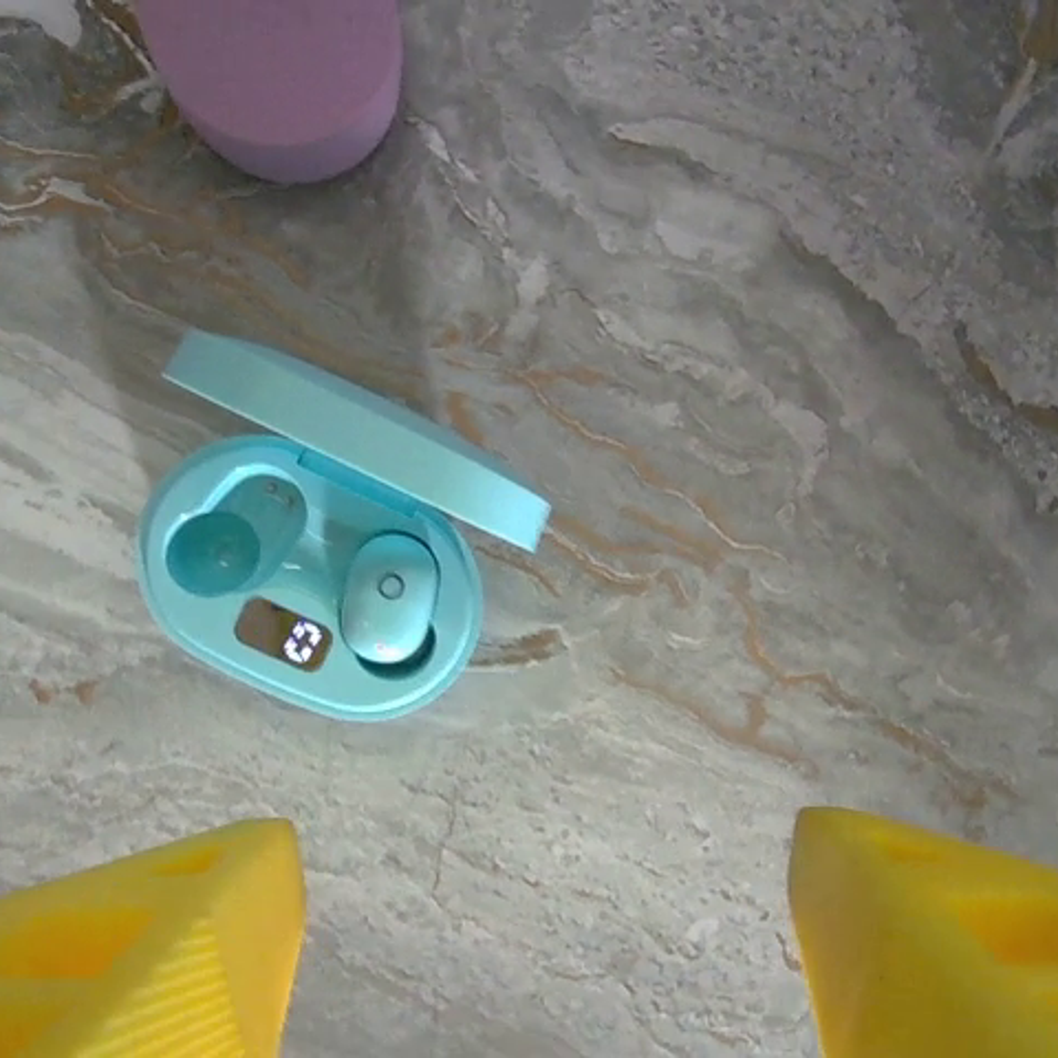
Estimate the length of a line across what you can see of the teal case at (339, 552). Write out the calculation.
Physical span ≈ 5.7 cm
Opposite edges: (174, 470), (478, 622)
Span in pixels = √((478 − 174)² + (622 − 470)²) = 340 px
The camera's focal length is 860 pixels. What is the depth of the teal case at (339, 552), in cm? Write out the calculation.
Distance from the camera = focal length × physical span ÷ span in pixels = 860 × 5.7 ÷ 340 = 14.4 cm
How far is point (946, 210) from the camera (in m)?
0.174
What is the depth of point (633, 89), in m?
0.166
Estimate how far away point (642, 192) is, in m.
0.167
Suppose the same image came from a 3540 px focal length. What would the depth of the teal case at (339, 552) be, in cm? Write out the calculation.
Distance from the camera = focal length × physical span ÷ span in pixels = 3540 × 5.7 ÷ 340 = 59.3 cm
